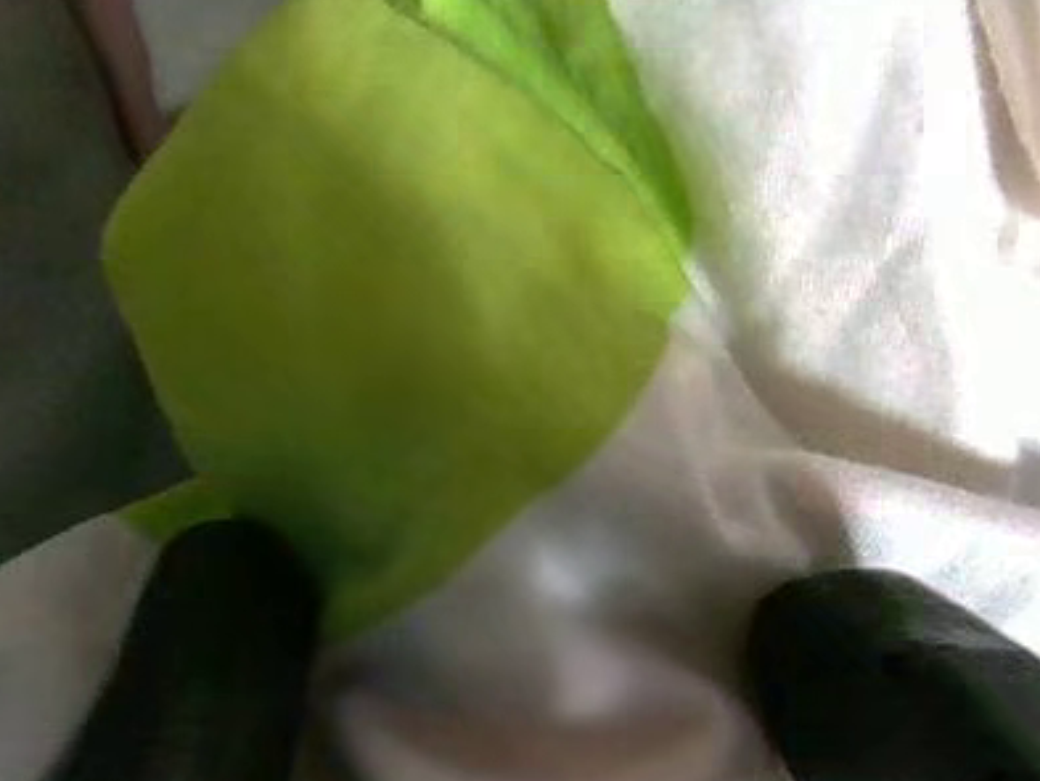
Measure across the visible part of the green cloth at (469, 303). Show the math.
Physical size ≈ 4.7 cm
Opposite edges: (201, 95), (621, 421)
Size in the image = √((621 - 201)² + (421 - 95)²) = 532 px
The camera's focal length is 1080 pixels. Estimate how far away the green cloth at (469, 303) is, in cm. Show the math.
Depth = focal length × physical size / size in the image = 1080 × 4.7 / 532 = 9.5 cm
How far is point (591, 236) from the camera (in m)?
0.093
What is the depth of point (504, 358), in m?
0.092
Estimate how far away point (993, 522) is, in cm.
9.7
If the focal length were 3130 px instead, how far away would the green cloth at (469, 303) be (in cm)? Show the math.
Depth = focal length × physical size / size in the image = 3130 × 4.7 / 532 = 27.7 cm
